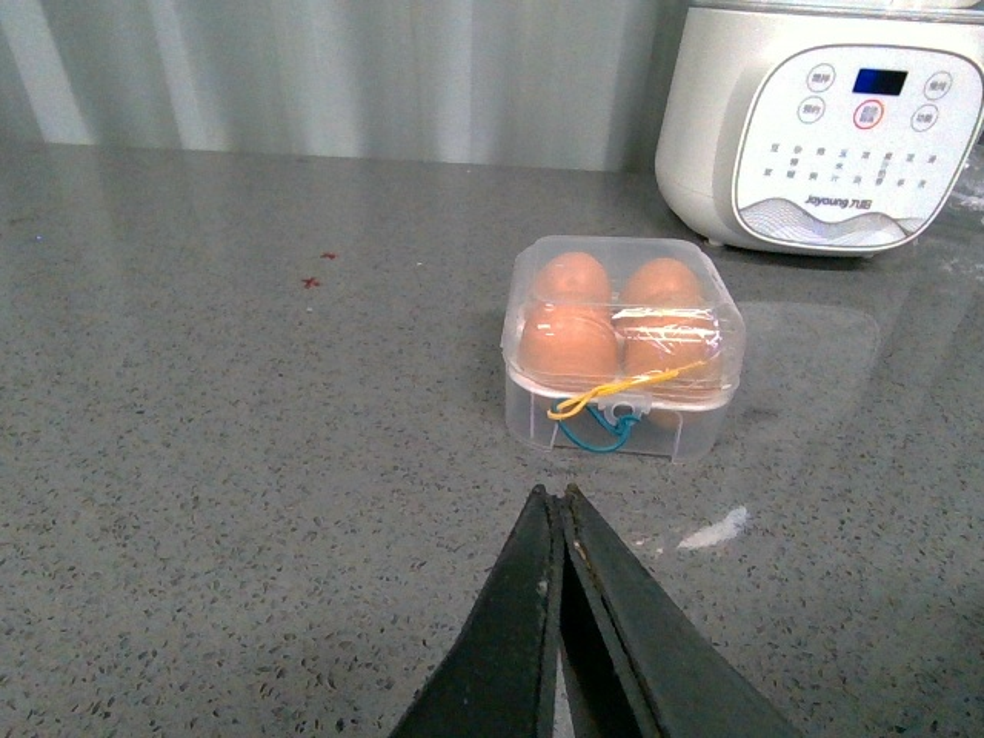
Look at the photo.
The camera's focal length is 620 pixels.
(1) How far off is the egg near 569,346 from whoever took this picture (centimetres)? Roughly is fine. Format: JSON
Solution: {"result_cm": 25}
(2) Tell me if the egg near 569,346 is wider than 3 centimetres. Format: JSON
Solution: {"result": true}
